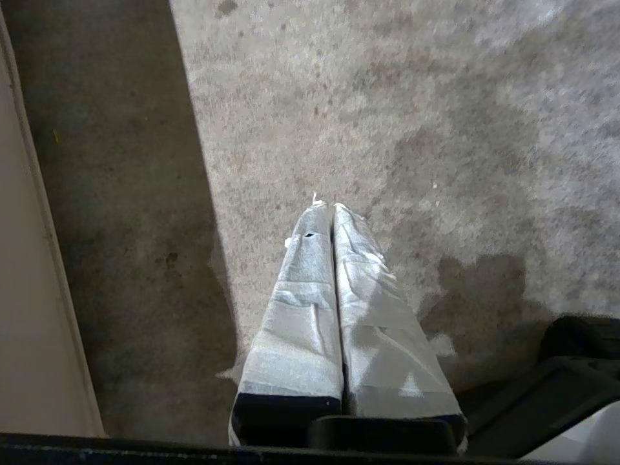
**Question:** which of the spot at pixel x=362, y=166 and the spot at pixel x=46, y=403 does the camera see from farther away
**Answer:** The spot at pixel x=362, y=166 is further.

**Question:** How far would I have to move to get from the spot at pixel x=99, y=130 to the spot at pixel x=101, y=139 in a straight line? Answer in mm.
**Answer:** I'd say 11 mm.

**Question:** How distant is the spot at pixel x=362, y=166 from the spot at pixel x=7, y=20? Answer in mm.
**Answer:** About 499 mm, straight-line.

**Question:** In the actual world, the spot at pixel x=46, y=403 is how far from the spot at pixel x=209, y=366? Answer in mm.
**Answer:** 248 mm

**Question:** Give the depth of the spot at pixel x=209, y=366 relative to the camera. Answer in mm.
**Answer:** Approximately 562 mm.

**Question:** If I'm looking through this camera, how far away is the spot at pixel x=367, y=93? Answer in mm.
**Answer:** Maybe 535 mm.

